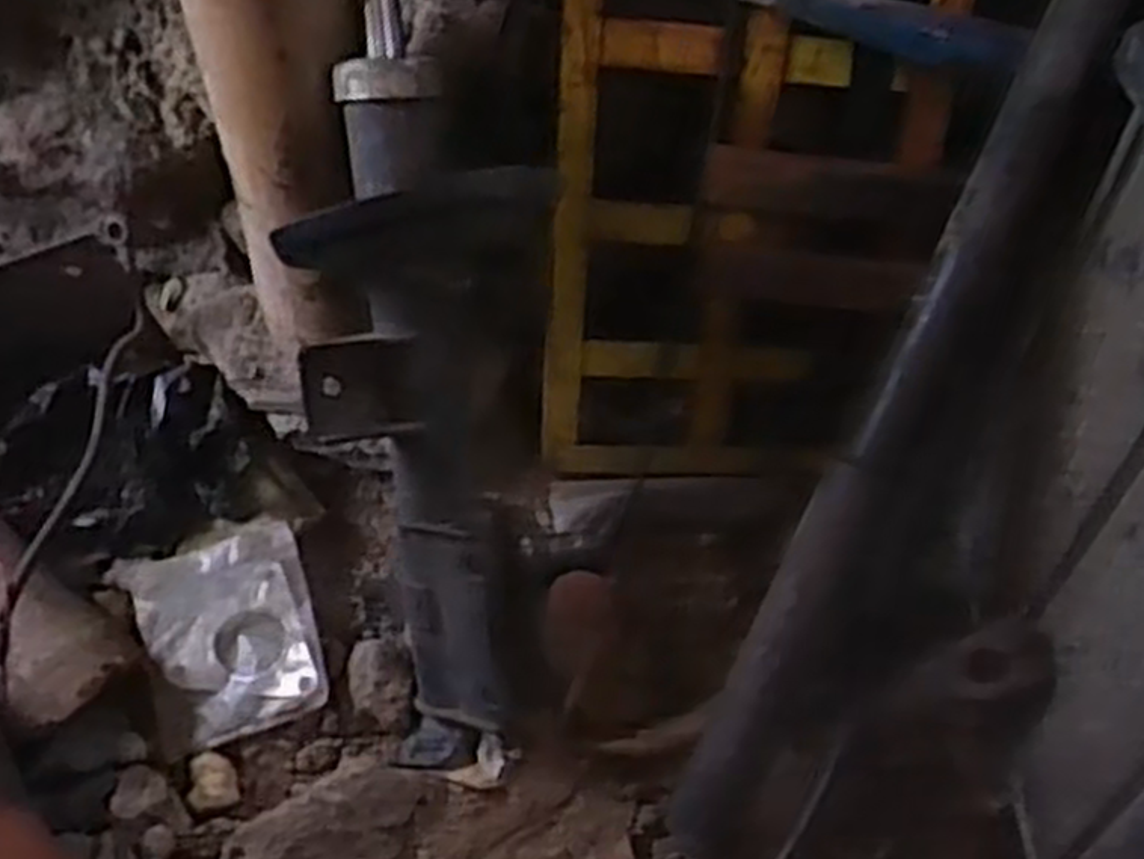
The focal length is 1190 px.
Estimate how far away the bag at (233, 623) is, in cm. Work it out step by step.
Endpoints: (202, 540), (262, 734)
Physical size ≈ 13.4 cm
Apparent size = √((262 - 202)² + (734 - 540)²) = 203 px
Depth = focal length × physical size / apparent size = 1190 × 13.4 / 203 = 78.6 cm
